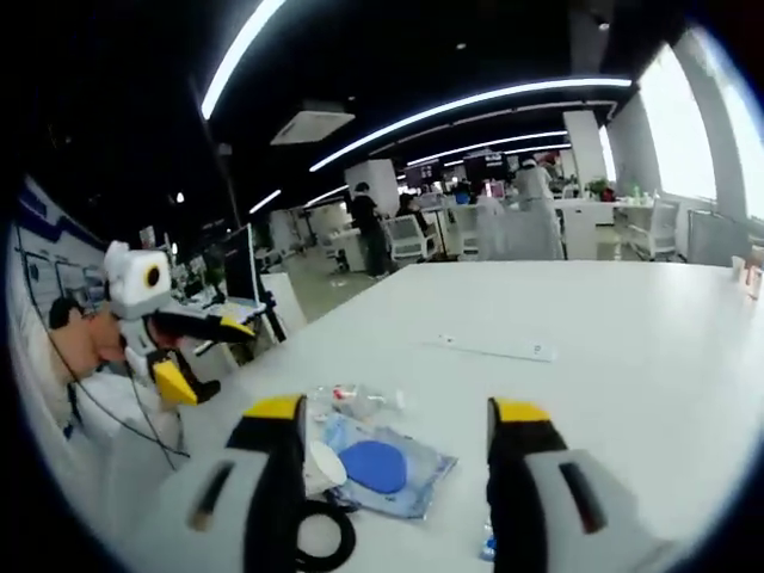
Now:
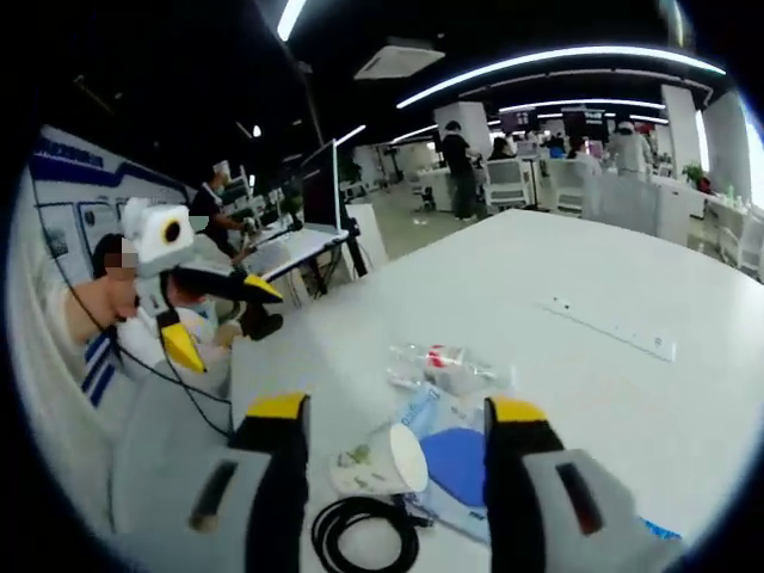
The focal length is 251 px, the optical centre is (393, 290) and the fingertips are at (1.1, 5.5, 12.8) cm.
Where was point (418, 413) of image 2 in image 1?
[333, 435]
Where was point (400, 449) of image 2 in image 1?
[321, 458]
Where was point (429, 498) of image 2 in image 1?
[352, 493]
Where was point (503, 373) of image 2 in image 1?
[391, 398]
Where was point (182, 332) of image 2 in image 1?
[172, 368]
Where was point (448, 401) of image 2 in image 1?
[353, 423]
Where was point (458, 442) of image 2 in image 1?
[366, 450]
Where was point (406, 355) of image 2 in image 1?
[320, 396]
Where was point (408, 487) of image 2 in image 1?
[333, 482]
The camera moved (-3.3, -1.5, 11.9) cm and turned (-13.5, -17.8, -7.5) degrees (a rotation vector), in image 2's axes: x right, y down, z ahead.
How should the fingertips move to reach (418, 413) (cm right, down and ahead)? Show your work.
Same point in image 1: (333, 435)
Lens distortion: too large to triangulate
Depth: about 27.5 cm
Right of the camera: about 3.0 cm
Down from the camera: about 14.9 cm
Offset = (right, down, depth) - fingertips = (3.0, 14.9, 27.5) - (1.1, 5.5, 12.8) = (1.9, 9.4, 14.7) cm
Would closing now pinch that exact spot? no
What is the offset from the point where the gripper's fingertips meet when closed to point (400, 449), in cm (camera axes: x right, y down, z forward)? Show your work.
Same point in image 1: (321, 458)
Lens distortion: too large to triangulate
Depth: about 19.3 cm
Right of the camera: about 0.6 cm
Down from the camera: about 14.4 cm
Offset = (right, down, depth) - fingertips = (0.6, 14.4, 19.3) - (1.1, 5.5, 12.8) = (-0.5, 8.9, 6.5) cm
Would closing now pinch that exact spot? no
